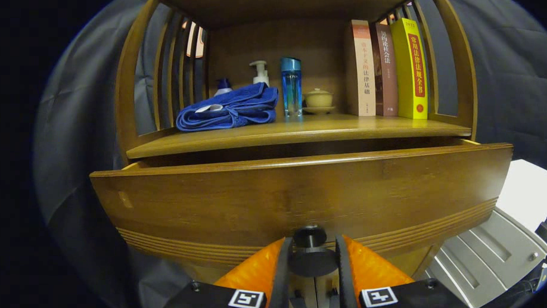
In three-dimensional space, how far apart are the folded blue towel near (227, 109) and the small lidded cup near (318, 99)? A rough figure will do. Answer in a sentence. Measured point to point, the folded blue towel near (227, 109) and the small lidded cup near (318, 99) are 250 millimetres apart.
From the camera, how far is the folded blue towel near (227, 109)? A rough figure will do. Answer in a sentence. The camera sees the folded blue towel near (227, 109) at a depth of 310 millimetres.
The spot at (266, 49) to the smaller bottle near (223, 86), how far? A rough figure will do. Answer in a sentence. The estimated distance from the smaller bottle near (223, 86) to the spot at (266, 49) is 181 millimetres.
